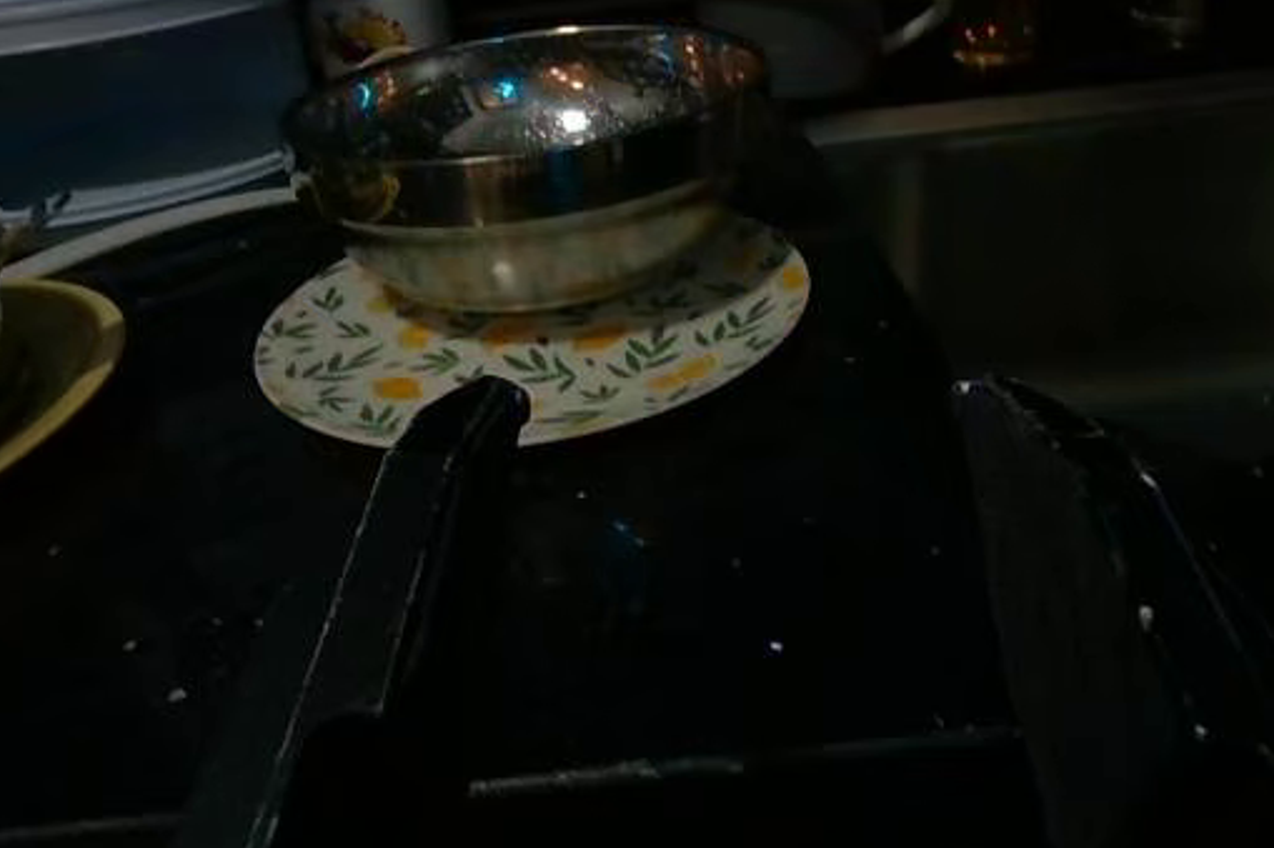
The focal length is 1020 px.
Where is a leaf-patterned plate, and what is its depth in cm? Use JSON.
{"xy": [349, 358], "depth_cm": 35.1}
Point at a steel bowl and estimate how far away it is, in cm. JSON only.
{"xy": [531, 171], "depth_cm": 29.8}
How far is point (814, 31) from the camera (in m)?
0.58
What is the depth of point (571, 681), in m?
0.22
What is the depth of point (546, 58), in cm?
42.4
